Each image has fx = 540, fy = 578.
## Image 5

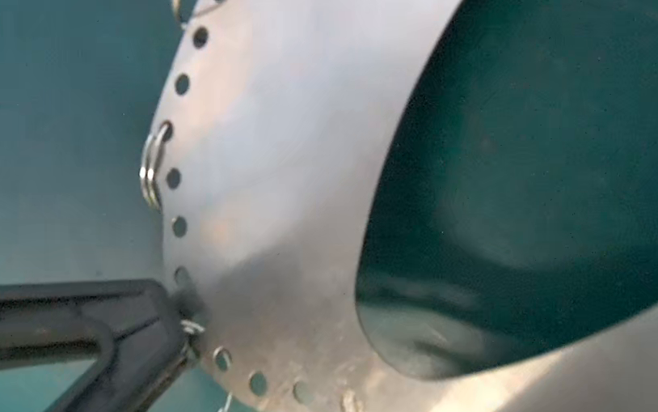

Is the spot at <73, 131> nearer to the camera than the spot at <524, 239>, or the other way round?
Looks like the spot at <524, 239>.

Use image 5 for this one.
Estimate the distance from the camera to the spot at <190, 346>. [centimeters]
10.9 centimetres.

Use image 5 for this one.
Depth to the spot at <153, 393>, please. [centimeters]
Close to 10.0 centimetres.

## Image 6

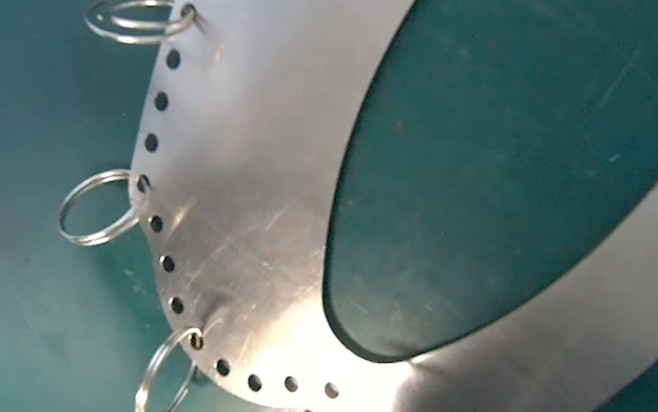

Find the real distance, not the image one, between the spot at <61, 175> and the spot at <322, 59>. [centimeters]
The distance is about 8.0 centimetres.

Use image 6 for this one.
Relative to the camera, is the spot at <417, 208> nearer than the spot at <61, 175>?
yes

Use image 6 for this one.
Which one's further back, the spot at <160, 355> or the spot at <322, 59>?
The spot at <160, 355> is the farther one.

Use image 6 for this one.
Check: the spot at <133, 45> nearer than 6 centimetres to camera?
no

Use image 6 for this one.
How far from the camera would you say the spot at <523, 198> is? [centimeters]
10.1 centimetres from the camera.

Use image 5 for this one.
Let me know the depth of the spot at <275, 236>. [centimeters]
It's about 10.4 centimetres away.

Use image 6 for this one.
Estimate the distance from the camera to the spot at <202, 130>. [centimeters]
I'd estimate 12.7 centimetres.

